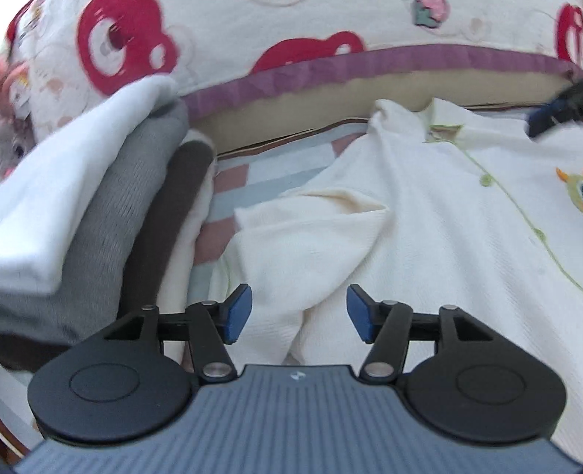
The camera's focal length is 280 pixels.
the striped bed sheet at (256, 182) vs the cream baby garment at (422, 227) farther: The striped bed sheet.
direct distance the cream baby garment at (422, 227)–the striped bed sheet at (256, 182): 23.8 cm.
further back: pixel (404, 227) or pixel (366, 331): Pixel (404, 227).
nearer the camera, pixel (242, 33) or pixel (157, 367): Pixel (157, 367).
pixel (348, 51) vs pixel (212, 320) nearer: Pixel (212, 320).
